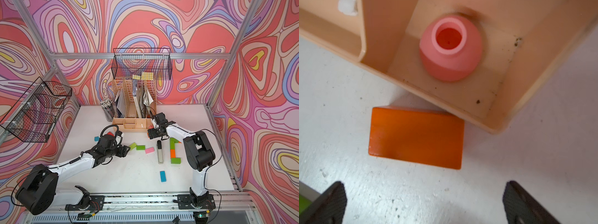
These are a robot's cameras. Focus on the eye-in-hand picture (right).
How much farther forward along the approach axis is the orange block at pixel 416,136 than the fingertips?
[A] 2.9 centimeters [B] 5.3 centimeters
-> [A] 2.9 centimeters
